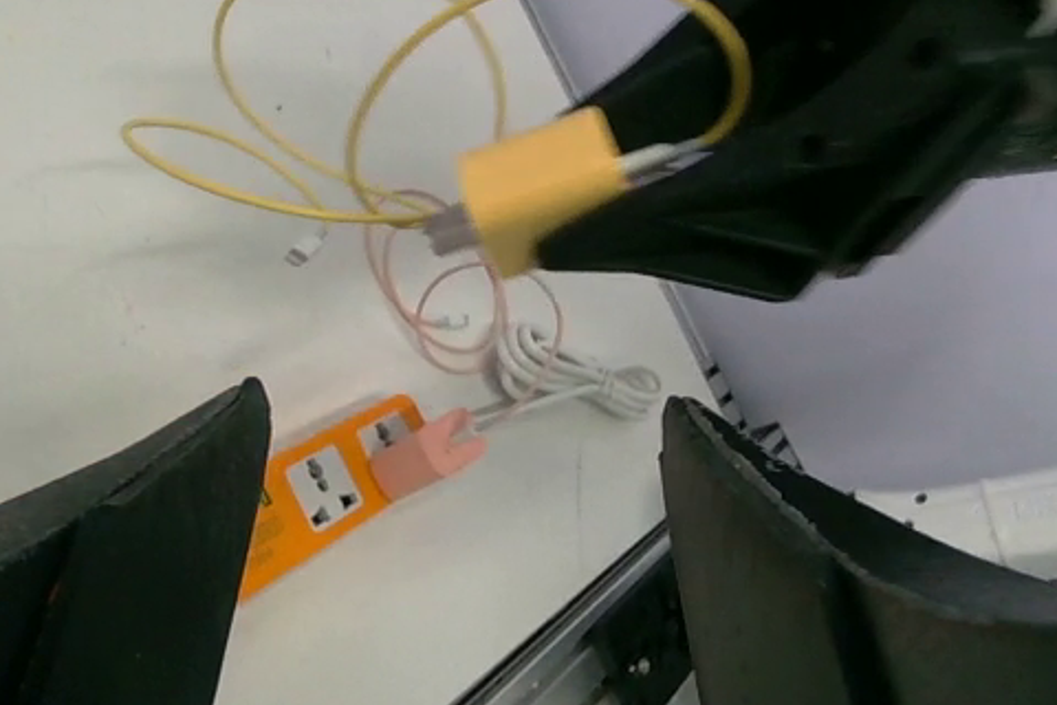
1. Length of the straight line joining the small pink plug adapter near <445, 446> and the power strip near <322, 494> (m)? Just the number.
0.063
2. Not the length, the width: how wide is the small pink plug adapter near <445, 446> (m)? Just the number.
0.026
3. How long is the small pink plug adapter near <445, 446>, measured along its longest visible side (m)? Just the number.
0.053
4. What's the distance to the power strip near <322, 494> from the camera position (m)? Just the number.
0.414
